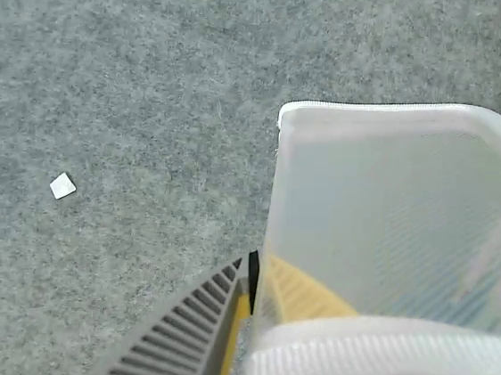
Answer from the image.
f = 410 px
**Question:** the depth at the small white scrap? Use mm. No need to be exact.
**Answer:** 255 millimeters

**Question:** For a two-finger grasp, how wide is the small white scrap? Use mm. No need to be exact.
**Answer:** 14 millimeters

